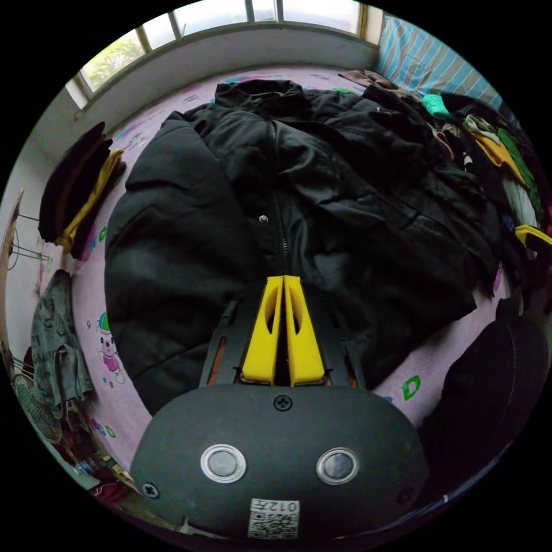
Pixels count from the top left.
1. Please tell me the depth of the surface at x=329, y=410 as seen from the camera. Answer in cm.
4.3 cm.
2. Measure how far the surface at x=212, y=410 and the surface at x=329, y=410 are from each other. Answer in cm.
4.0 cm.
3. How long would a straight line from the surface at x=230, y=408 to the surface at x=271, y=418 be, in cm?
1.4 cm.
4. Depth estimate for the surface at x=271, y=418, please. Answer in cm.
4.1 cm.
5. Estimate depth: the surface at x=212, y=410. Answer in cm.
4.2 cm.
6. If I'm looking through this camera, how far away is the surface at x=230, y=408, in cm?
4.3 cm.
